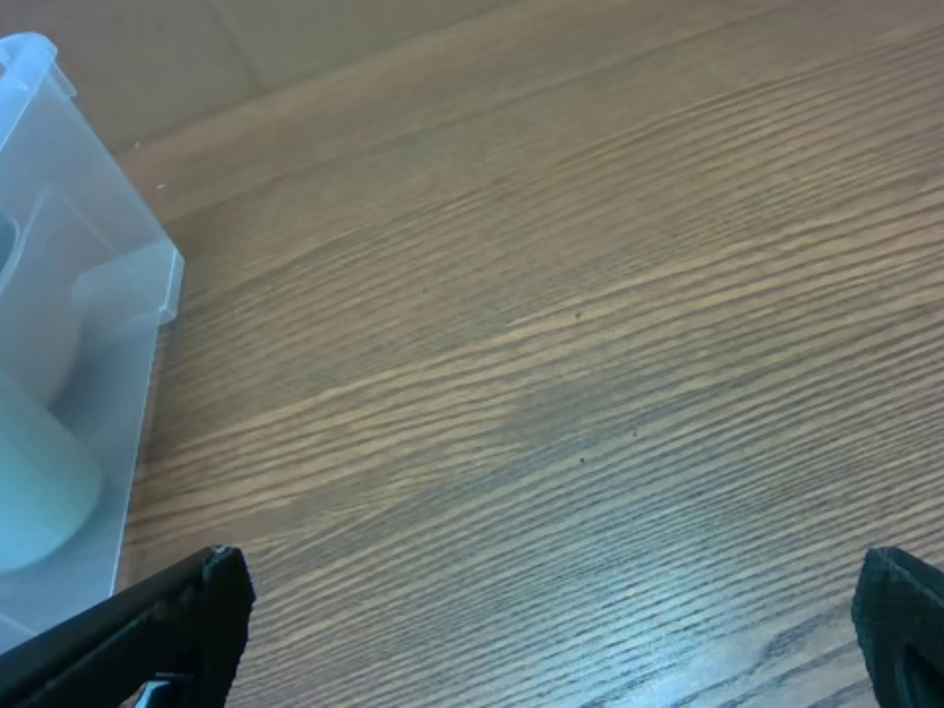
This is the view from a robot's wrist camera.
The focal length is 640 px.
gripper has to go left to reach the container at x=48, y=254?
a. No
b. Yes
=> b
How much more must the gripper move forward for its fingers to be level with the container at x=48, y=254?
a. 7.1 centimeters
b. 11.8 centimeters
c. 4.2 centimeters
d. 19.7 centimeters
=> d
